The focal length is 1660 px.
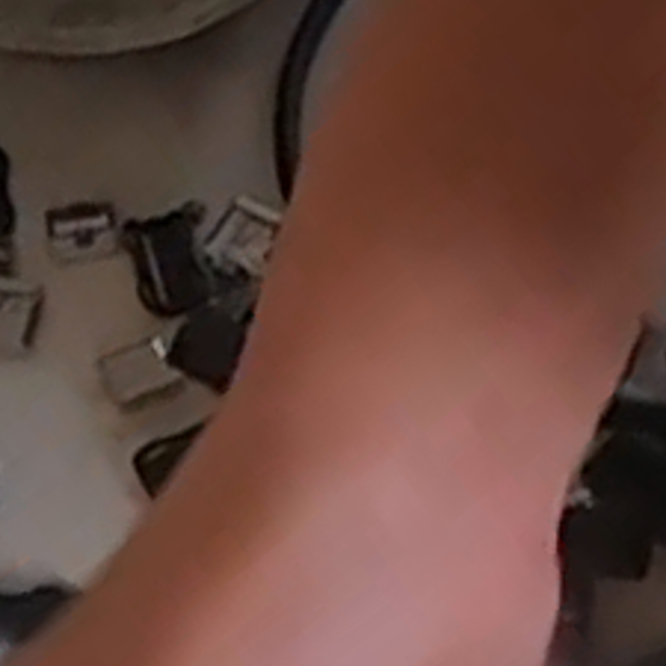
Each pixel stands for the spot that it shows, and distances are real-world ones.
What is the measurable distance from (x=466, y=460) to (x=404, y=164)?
43mm

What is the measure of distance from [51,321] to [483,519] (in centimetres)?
27.2

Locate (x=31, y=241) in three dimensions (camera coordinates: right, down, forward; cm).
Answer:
(-9.0, -2.7, 49.5)

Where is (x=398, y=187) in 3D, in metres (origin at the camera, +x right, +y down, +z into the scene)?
(0.009, -0.020, 0.234)

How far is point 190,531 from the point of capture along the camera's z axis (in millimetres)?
214

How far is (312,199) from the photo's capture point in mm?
240

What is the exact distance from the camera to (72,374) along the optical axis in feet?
1.52

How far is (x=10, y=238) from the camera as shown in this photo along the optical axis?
49.5 cm

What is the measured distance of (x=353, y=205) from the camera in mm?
234

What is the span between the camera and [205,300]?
0.48 metres

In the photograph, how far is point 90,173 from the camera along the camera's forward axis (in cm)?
50.9

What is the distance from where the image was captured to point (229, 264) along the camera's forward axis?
48.2 centimetres

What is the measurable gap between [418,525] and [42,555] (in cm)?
23.3

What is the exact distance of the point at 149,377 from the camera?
461 millimetres

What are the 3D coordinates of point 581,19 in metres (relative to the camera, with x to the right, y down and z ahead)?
(0.039, -0.049, 0.258)
